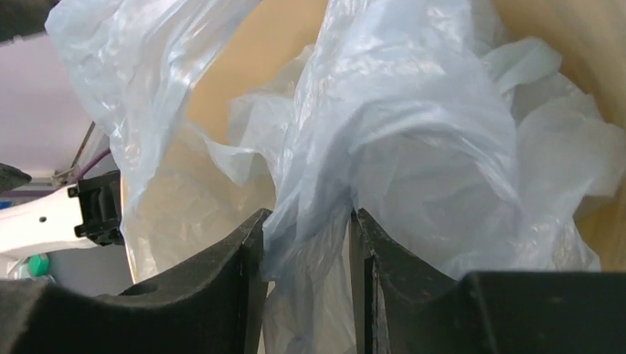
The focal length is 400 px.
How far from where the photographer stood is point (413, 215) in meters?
0.141

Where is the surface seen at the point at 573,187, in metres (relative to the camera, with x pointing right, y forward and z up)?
(0.095, 0.140, -0.004)

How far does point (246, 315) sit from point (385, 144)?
0.225 feet

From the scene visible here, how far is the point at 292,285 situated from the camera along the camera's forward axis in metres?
0.150

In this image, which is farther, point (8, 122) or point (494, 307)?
point (8, 122)

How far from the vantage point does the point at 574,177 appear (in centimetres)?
14.2

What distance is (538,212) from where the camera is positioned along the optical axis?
139 mm

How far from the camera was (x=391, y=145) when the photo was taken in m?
0.133

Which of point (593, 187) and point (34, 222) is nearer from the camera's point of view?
point (593, 187)

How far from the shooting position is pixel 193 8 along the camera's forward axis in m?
0.138

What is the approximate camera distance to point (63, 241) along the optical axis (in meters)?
0.431

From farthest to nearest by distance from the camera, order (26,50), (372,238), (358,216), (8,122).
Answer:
1. (8,122)
2. (26,50)
3. (358,216)
4. (372,238)

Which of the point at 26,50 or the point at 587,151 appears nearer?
the point at 587,151

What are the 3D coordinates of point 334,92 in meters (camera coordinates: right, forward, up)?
(0.007, 0.129, 0.027)

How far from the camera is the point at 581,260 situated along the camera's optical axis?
141 mm

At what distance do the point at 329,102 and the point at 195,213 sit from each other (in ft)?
0.444

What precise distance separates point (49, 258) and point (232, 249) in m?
0.921

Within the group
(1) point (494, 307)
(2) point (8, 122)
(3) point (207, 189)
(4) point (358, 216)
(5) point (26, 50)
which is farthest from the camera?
(2) point (8, 122)

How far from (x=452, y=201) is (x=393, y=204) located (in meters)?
0.021

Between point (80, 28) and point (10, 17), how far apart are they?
0.066m

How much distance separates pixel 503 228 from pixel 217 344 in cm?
10.4

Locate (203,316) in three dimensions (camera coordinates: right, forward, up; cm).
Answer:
(-1.9, 6.9, -2.4)

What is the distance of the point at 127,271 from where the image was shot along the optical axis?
0.671 m
